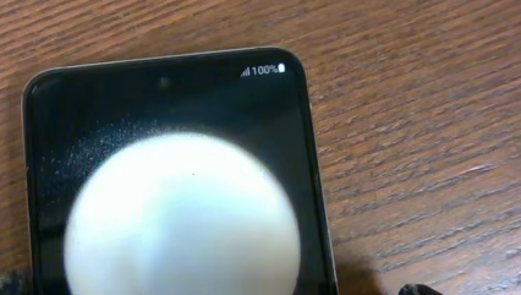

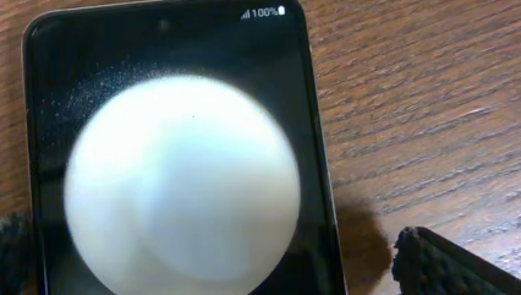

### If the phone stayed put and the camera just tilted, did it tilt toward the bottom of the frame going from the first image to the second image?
yes

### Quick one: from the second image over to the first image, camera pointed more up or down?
up

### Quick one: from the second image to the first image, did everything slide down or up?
down

